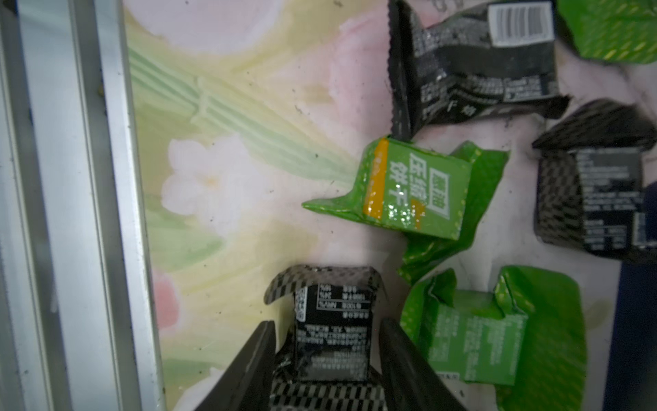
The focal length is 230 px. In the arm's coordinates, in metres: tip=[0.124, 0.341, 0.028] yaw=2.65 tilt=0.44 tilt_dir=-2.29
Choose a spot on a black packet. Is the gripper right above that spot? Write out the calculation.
Black packet: at (333, 341)
Spot straight below the gripper: (326, 333)
Error right in the picture ~ 0.003 m
Error up in the picture ~ -0.001 m
Picture right, in the arm's axes = (cos(yaw), sin(yaw)) = (cos(2.65), sin(2.65)) = (-0.882, 0.472)
Picture up, in the arm's axes = (-sin(yaw), cos(yaw)) = (-0.472, -0.882)
Move = error right * picture right + error up * picture up = 0.003 * (-0.882, 0.472) + (-0.001) * (-0.472, -0.882) = (-0.002, 0.002) m
Goal = tip + move = (0.124, 0.341) + (-0.002, 0.002) = (0.122, 0.343) m
Distance to move = sqrt((-0.002)**2 + 0.002**2) = 0.003 m
Lined up (within 0.02 m)? 0.003 < 0.02, so yes
